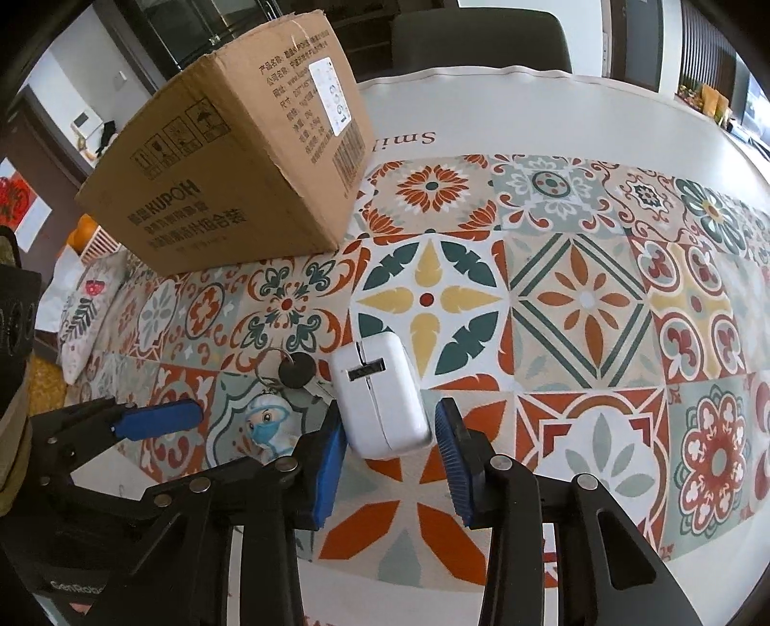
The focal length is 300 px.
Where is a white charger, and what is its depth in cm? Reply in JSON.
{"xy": [386, 422], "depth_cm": 9.6}
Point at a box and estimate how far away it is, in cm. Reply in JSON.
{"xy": [244, 162], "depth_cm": 12.0}
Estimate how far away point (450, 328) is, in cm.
15.1
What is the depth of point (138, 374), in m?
0.21
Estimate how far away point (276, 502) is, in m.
0.06
